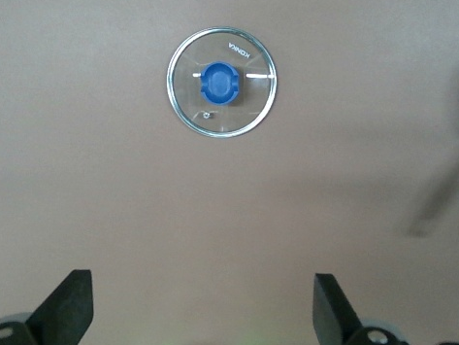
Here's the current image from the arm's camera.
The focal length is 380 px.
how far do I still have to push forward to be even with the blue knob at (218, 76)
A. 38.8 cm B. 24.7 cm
A

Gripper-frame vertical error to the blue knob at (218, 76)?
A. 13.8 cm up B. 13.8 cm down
A

